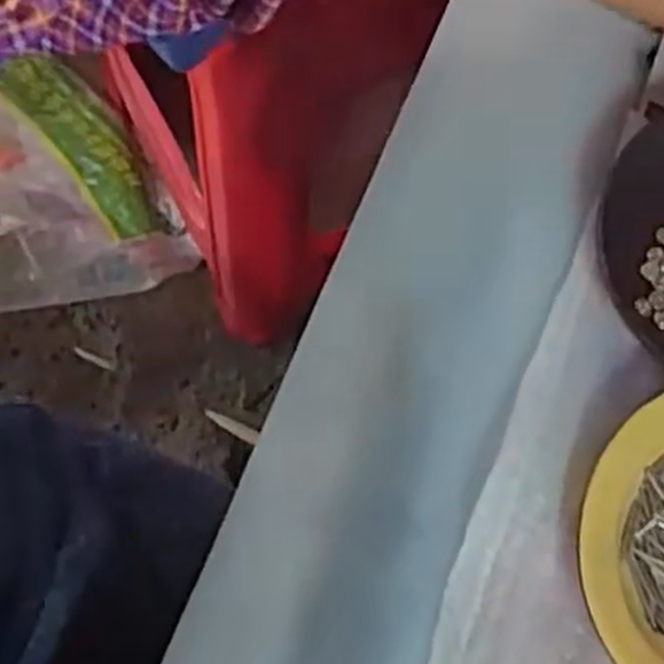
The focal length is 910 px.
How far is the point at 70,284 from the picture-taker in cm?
87.2

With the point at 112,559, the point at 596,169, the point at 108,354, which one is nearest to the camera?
the point at 596,169

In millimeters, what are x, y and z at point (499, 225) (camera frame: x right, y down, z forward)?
(67, -42, 360)

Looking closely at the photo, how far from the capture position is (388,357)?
13.53 inches

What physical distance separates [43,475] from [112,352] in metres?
0.535

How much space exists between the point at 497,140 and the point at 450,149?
19mm

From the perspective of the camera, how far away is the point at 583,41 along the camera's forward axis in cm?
37.4

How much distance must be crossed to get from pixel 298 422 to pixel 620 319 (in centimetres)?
13.2

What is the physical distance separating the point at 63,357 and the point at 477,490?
726mm

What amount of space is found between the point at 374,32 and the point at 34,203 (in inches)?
17.16

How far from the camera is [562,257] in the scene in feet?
1.170

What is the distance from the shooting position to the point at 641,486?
0.337 meters

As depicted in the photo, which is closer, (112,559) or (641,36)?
(641,36)

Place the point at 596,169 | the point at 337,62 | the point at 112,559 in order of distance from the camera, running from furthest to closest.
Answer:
the point at 337,62
the point at 112,559
the point at 596,169

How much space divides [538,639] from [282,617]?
95 mm

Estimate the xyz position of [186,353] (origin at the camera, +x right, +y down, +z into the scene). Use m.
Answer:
(-0.152, 0.024, 0.973)

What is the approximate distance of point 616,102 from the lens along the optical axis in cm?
37.0

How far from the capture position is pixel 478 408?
33.7 centimetres

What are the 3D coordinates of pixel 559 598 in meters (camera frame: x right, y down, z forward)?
(0.085, 0.100, 0.332)

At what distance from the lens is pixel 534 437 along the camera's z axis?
0.337 meters

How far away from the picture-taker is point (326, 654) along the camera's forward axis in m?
0.319

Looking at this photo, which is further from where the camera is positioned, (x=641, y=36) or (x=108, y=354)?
(x=108, y=354)

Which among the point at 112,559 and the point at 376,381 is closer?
the point at 376,381
